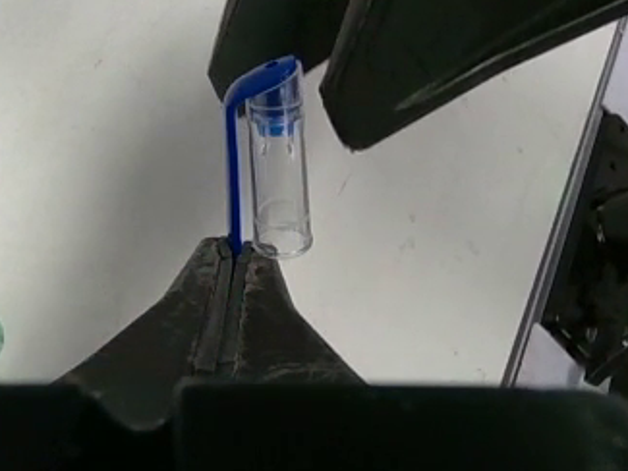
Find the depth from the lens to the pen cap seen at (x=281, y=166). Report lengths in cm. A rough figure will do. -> 14
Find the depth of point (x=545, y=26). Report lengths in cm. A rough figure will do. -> 13
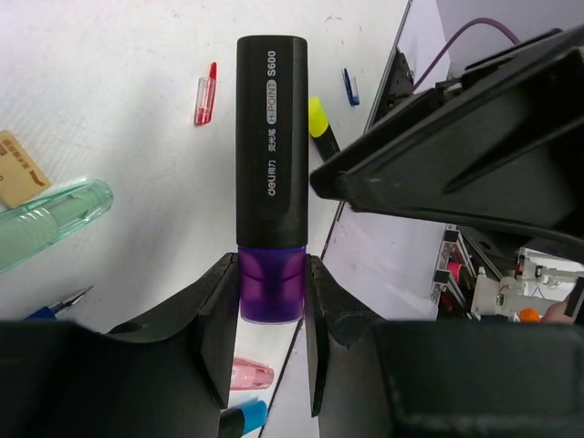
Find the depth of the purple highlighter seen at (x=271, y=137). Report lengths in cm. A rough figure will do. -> 12
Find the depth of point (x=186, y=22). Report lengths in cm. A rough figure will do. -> 25
